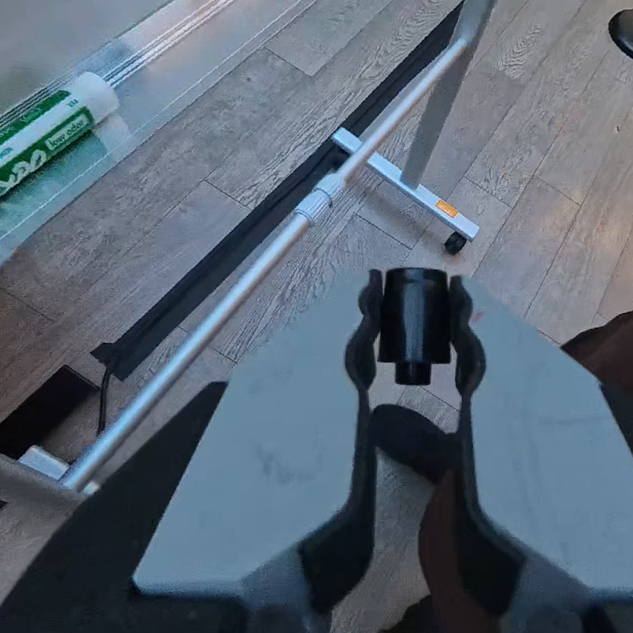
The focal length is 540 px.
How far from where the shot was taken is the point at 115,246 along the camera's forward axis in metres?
1.261

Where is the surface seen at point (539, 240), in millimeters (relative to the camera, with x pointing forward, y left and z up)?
(1386, -617, 209)

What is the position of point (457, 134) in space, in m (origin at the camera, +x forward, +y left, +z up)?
(1.511, -0.419, 0.523)

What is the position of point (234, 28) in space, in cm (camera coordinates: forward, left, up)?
(32.0, 4.1, 16.1)

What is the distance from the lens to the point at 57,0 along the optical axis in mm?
250

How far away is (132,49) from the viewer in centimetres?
29.5

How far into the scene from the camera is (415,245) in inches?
52.77

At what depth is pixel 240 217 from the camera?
1.321 meters

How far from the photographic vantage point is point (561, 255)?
1.376 meters

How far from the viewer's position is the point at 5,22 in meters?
0.237

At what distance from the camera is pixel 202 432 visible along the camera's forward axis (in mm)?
89

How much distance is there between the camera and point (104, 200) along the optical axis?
1.305 m

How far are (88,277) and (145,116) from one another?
1010mm
